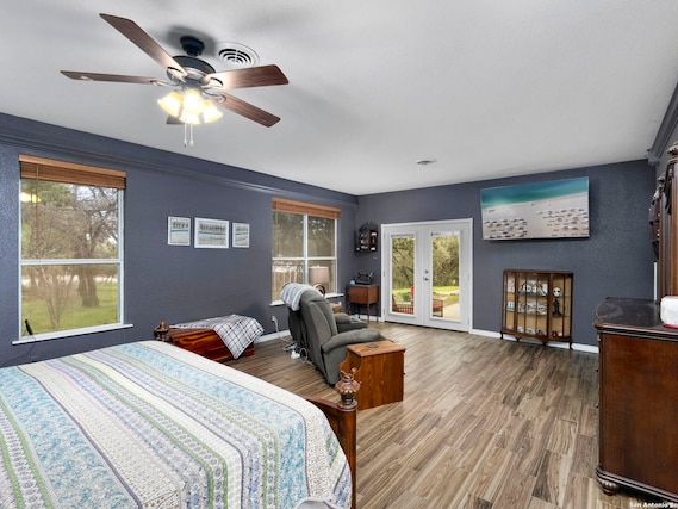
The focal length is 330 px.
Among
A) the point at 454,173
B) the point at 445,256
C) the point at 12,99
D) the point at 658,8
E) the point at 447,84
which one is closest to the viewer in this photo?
the point at 658,8

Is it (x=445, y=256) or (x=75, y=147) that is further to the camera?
(x=445, y=256)

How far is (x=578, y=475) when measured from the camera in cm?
200

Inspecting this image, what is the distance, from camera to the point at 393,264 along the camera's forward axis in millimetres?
6477

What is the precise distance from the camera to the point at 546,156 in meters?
3.96

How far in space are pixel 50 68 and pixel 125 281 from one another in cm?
219

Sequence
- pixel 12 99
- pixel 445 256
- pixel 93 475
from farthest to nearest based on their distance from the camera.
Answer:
pixel 445 256
pixel 12 99
pixel 93 475

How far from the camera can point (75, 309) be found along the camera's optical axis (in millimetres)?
3504

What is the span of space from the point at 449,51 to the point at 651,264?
4.06 metres

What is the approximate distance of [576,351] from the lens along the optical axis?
443cm

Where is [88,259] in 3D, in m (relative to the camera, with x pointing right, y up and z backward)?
(-2.60, -0.05, -3.55)

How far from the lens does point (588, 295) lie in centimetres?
437

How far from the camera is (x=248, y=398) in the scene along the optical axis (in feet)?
4.98

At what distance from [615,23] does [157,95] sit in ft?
9.62

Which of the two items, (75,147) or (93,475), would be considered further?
(75,147)

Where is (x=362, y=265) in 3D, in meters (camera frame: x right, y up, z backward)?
(0.51, -0.22, -6.87)

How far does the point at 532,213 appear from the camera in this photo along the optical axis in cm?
465

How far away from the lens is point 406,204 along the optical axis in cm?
621

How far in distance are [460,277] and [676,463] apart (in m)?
3.98

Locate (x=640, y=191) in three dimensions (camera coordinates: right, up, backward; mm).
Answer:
(3795, 795, -4026)

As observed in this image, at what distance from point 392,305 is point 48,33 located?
5778 mm

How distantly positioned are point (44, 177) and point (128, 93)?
1459mm

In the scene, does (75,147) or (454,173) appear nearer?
(75,147)
